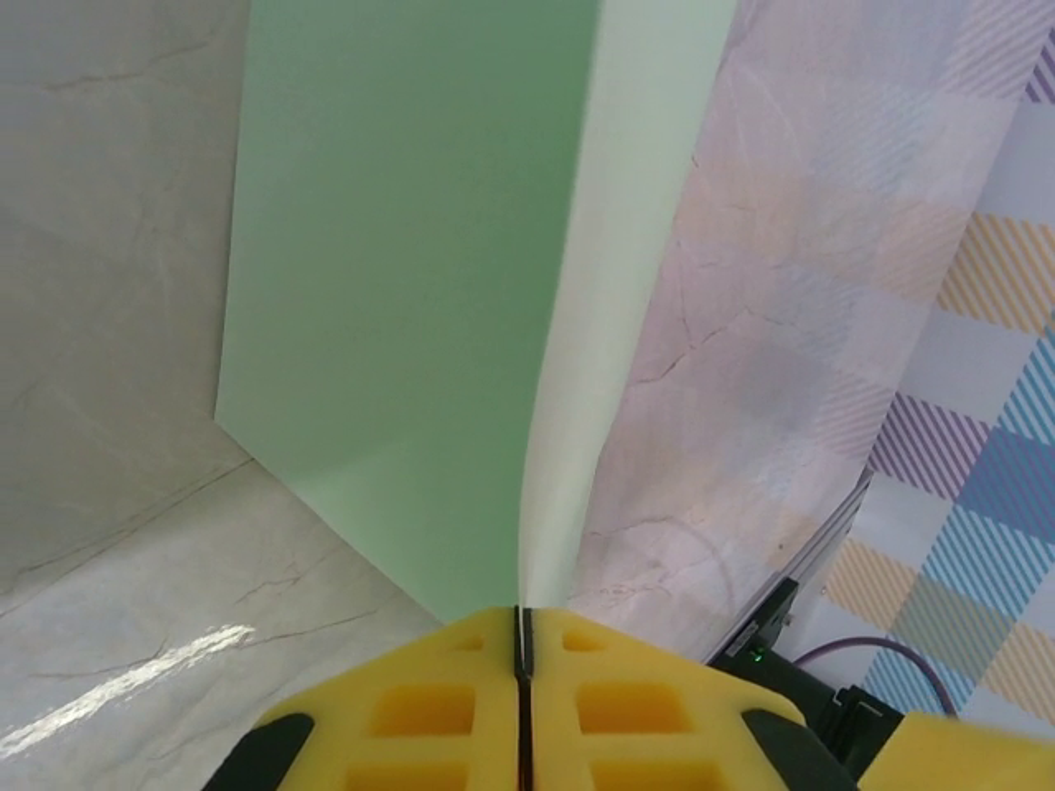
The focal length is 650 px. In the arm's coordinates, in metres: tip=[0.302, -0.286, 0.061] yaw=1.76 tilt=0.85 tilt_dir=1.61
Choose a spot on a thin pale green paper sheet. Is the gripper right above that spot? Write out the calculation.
Thin pale green paper sheet: pixel (407, 140)
Where the gripper would land: (343, 509)
Error right in the image ≈ 0.003 m
Error up in the image ≈ 0.066 m
Image right, in the arm's axes = (cos(yaw), sin(yaw)) = (cos(1.76), sin(1.76)) = (-0.188, 0.982)
Image up, in the arm's axes = (-sin(yaw), cos(yaw)) = (-0.982, -0.188)
Move = error right × image right + error up × image up = 0.003 × (-0.188, 0.982) + 0.066 × (-0.982, -0.188) = (-0.065, -0.009) m
New position = tip + move = (0.302, -0.286) + (-0.065, -0.009) = (0.237, -0.295) m
Distance to move = √((-0.065)² + (-0.009)²) = 0.066 m
Lined up (within 0.02 m)? 0.066 ≥ 0.02, so no
